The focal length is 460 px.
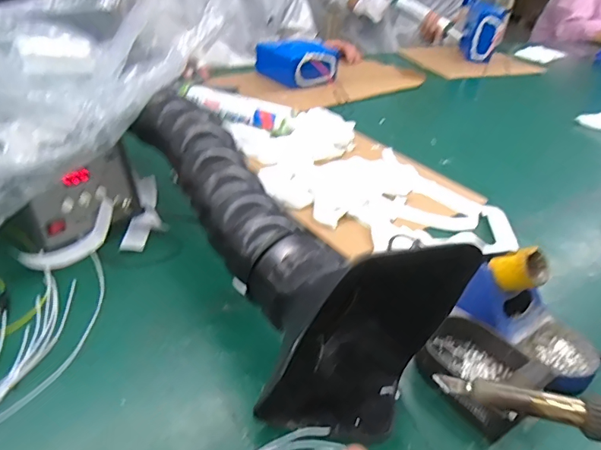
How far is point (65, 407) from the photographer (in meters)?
0.368

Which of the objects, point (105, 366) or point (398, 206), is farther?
point (398, 206)

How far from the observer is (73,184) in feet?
1.679

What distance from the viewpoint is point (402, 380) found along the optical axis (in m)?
0.396

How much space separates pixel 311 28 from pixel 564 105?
0.750m

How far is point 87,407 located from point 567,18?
6.779ft

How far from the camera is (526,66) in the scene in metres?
1.303

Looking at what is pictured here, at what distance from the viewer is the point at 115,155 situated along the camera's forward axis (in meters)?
0.548

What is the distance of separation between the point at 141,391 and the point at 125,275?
156 mm

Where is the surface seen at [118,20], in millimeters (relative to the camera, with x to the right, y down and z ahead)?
(-190, -214, 479)

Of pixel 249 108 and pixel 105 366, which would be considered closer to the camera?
pixel 105 366

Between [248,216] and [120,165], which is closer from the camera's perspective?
[248,216]

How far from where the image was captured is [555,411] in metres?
0.199

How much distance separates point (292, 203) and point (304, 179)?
0.169 feet

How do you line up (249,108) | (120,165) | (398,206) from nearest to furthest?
(120,165)
(398,206)
(249,108)

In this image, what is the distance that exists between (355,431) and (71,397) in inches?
9.11

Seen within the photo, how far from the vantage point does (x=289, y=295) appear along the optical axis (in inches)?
13.59

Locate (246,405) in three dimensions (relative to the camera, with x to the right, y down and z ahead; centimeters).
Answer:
(-4.2, 14.2, 36.2)

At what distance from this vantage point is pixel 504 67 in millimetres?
1229

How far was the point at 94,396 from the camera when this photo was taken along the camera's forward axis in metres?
0.386

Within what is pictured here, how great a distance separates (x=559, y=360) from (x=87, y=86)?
53.6cm

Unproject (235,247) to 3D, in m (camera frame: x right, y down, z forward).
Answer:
(-0.056, 0.020, 0.395)

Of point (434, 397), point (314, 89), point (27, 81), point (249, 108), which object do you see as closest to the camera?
point (434, 397)
